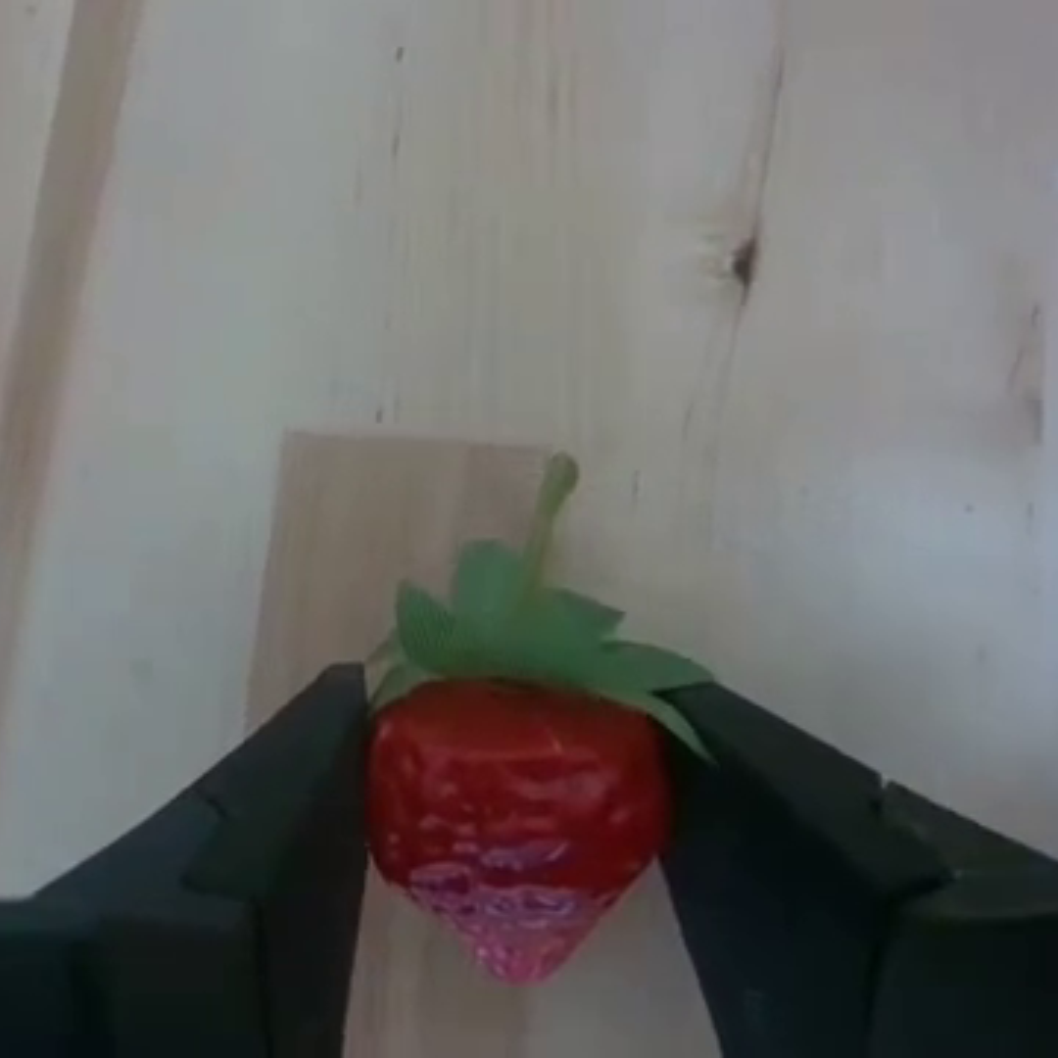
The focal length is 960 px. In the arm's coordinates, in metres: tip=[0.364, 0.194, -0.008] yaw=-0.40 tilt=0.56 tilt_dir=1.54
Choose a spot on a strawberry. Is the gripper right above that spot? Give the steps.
Strawberry: at (518, 824)
Spot straight below the gripper: (509, 697)
Error right in the picture ~ 0.003 m
Error up in the picture ~ -0.011 m
Picture right, in the arm's axes = (cos(yaw), sin(yaw)) = (cos(-0.40), sin(-0.40)) = (0.921, -0.389)
Picture up, in the arm's axes = (-sin(yaw), cos(yaw)) = (0.389, 0.921)
Move = error right * picture right + error up * picture up = 0.003 * (0.921, -0.389) + (-0.011) * (0.389, 0.921) = (-0.002, -0.011) m
Goal = tip + move = (0.364, 0.194) + (-0.002, -0.011) = (0.362, 0.183) m
Length of the move = sqrt((-0.002)**2 + (-0.011)**2) = 0.011 m
Lined up (within 0.02 m)? 0.011 < 0.02, so yes
